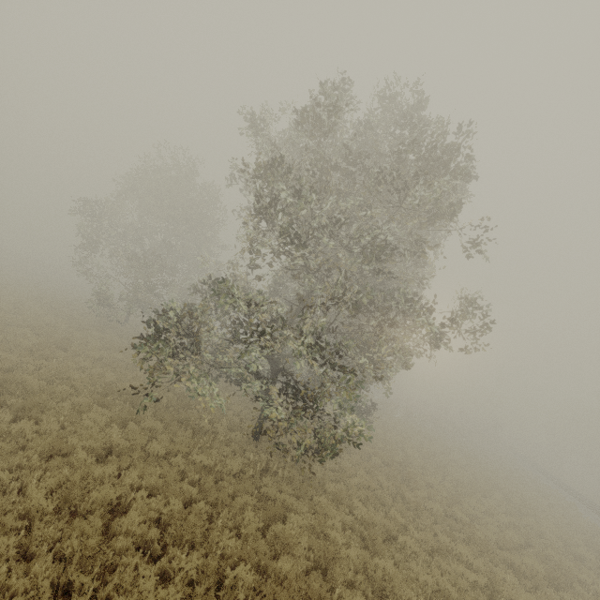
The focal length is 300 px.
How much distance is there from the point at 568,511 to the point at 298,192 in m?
30.5

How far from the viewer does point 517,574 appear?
35.4ft

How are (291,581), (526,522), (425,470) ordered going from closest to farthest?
(291,581) → (526,522) → (425,470)

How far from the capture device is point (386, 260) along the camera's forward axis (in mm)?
9773

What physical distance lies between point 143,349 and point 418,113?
13850mm

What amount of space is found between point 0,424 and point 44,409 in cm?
191

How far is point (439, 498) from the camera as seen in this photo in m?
14.6

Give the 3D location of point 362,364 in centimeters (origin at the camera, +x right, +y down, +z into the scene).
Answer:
(278, 286, 1337)

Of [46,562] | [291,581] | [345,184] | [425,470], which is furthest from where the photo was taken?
[425,470]

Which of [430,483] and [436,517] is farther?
[430,483]

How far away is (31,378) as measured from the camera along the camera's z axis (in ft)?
35.8

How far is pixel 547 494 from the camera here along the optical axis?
2556cm

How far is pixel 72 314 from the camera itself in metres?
24.7

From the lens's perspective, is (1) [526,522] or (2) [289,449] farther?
(1) [526,522]

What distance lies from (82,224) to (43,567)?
25.8 meters

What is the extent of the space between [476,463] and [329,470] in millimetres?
20506

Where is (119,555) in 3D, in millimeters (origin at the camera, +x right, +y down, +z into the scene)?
(-3565, 5046, 5926)

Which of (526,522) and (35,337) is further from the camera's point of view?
(526,522)

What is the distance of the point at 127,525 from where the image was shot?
6242 millimetres

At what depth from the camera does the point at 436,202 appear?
33.5ft
